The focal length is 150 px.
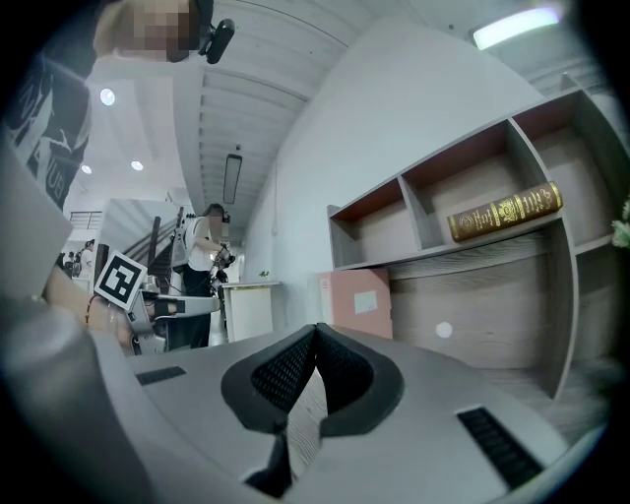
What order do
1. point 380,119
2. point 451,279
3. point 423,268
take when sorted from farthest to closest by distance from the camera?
point 380,119
point 423,268
point 451,279

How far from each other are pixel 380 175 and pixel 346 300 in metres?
0.501

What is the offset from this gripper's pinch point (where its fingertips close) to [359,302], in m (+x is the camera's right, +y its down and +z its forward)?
(0.128, 0.088, 0.285)

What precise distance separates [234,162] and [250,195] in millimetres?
1335

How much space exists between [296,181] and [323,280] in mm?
1111

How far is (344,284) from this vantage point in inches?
14.90

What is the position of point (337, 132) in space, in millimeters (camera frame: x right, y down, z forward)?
(132, -742, 774)

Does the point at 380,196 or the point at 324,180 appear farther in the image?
the point at 324,180

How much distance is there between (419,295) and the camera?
1.288 feet

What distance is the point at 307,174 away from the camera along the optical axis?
106.2 cm

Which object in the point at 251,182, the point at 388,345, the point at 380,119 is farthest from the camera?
the point at 251,182

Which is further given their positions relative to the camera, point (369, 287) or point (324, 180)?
point (324, 180)

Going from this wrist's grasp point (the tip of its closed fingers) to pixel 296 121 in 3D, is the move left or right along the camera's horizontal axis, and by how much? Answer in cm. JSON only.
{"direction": "left", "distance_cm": 21.4}

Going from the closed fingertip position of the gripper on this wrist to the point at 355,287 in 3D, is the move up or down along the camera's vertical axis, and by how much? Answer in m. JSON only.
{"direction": "down", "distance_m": 0.046}

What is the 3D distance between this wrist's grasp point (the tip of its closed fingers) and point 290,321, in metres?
1.216

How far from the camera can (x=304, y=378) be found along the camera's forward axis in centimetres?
8.6

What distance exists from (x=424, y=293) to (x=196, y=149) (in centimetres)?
269.5

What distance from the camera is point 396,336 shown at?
44.2 cm

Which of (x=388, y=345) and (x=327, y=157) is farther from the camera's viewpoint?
(x=327, y=157)

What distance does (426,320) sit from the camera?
14.34 inches

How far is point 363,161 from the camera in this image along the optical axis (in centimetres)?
60.9

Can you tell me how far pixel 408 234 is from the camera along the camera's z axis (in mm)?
441

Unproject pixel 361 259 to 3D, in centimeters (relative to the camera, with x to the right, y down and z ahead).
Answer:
(19.0, 3.1, 60.1)

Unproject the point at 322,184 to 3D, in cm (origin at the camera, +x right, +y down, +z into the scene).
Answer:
(4.1, -42.6, 89.2)

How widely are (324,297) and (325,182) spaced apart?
73.4 cm

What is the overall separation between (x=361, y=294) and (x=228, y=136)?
2.367 meters

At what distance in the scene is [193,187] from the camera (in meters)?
2.082
